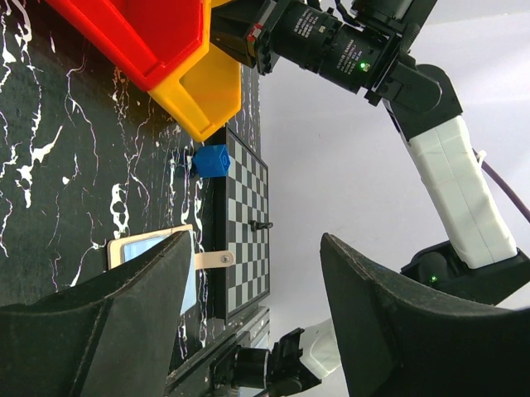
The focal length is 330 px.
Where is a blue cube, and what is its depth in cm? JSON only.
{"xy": [210, 159], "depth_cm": 43.5}
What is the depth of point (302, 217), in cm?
83.4
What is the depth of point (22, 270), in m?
0.197
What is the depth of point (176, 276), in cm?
12.5
